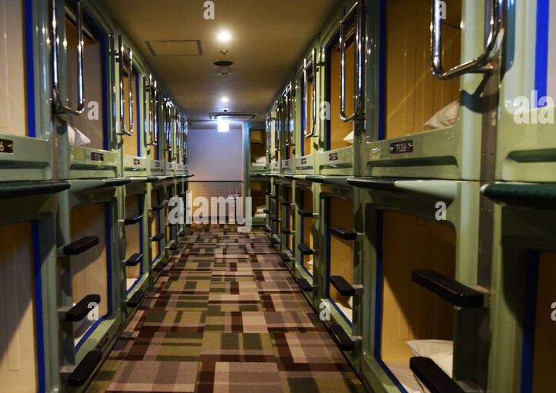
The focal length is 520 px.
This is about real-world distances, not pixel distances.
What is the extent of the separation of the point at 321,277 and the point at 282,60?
2461 millimetres

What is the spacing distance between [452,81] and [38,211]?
1895mm

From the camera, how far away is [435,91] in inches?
105

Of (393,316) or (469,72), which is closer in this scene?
(469,72)

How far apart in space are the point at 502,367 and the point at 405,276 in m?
1.35

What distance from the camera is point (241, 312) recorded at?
3.98 meters

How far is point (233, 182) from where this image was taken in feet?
39.5

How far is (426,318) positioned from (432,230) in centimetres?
51

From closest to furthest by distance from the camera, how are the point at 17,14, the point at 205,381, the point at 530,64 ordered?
1. the point at 530,64
2. the point at 17,14
3. the point at 205,381

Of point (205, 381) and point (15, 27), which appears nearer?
point (15, 27)

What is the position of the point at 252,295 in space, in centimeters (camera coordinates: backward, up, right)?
(-458, -89, -23)

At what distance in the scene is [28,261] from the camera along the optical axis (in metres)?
2.03

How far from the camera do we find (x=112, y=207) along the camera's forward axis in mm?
3339

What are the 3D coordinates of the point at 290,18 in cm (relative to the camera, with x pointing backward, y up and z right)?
(-391, 126, 7)

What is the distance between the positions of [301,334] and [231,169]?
29.0ft

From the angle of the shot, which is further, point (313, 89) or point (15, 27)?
point (313, 89)

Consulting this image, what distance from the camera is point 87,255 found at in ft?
10.9

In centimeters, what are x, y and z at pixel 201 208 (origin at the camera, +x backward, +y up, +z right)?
(-1181, -28, -180)

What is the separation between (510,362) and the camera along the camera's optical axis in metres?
1.38

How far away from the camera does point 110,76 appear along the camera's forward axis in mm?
3435

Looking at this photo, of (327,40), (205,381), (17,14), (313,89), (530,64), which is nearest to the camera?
(530,64)

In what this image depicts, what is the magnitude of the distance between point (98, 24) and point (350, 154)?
1734 mm

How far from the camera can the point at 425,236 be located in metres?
2.75
